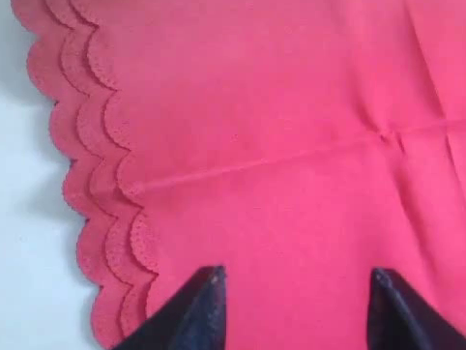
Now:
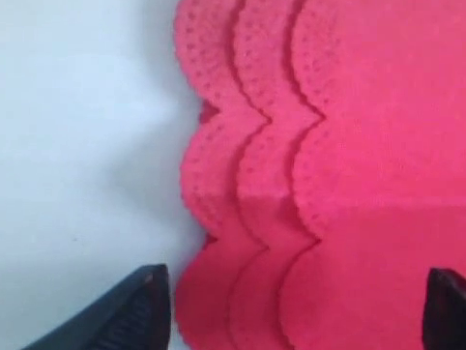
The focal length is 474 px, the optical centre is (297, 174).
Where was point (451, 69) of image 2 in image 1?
[193, 113]
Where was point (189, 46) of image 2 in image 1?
[56, 136]
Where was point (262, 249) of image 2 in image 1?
[114, 219]
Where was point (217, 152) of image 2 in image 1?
[78, 178]
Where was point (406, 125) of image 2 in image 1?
[177, 143]
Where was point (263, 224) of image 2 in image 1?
[110, 205]
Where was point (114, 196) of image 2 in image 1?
[34, 213]
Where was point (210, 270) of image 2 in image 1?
[89, 236]
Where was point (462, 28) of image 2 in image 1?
[193, 94]
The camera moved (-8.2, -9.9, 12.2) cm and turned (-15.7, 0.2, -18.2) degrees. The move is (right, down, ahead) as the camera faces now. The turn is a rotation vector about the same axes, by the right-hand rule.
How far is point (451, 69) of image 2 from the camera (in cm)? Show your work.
Match in image 1: (193, 113)
Lens distortion: small
With the camera's turn undone = (193, 113) rotated by (15.7, -0.2, 18.2) degrees = (230, -59)
Shift in x = 230 − 451 = -221 px
Pixels from centre = 230 − 297 = -67 px
Depth = (focal length × move right − pixels from centre × move ahead) ÷ shift = (474 × (-8.2) − (-67) × 12.2) ÷ (-221) = (-3886.8 − (-817.4)) ÷ (-221) = -3069.4 ÷ (-221) = 13.9 cm
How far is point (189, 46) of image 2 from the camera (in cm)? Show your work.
Match in image 1: (56, 136)
Lens distortion: small
With the camera's turn undone = (56, 136) rotated by (15.7, -0.2, 18.2) degrees = (81, -82)
Shift in y = -82 − 46 = -128 px
Pixels from centre = -82 − 174 = -256 px
Depth = (focal length × move down − pixels from centre × move ahead) ÷ shift = (474 × (-9.9) − (-256) × 12.2) ÷ (-128) = (-4692.6 − (-3123.2)) ÷ (-128) = -1569.4 ÷ (-128) = 12.3 cm
